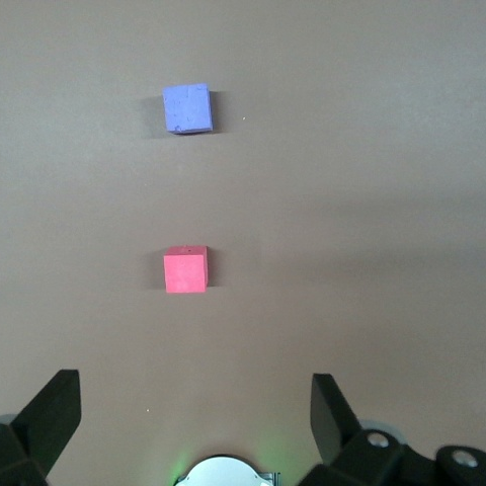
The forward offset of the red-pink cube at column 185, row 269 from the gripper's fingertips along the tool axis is 43 cm.
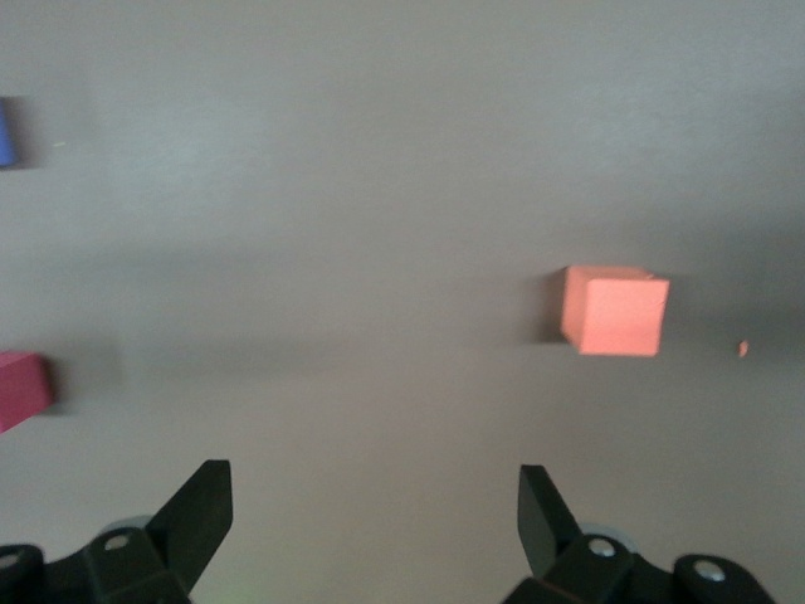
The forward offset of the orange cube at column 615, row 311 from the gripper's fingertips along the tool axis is 21 cm.
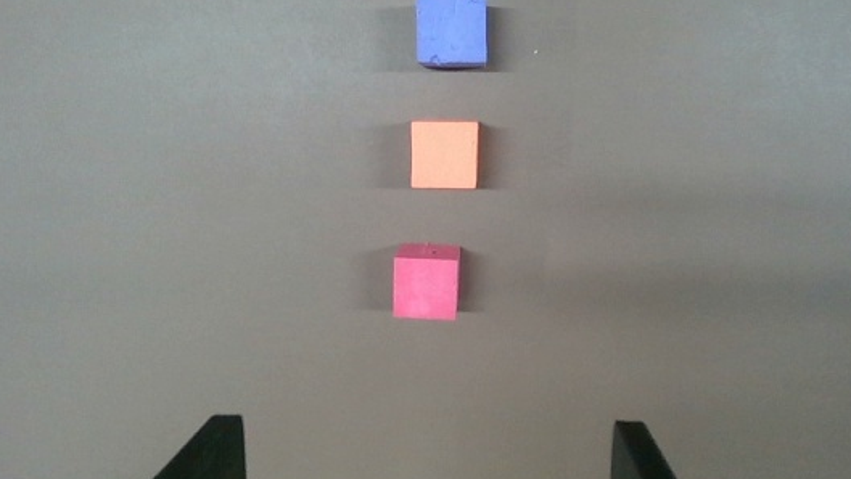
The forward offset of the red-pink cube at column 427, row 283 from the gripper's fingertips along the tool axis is 42 cm.
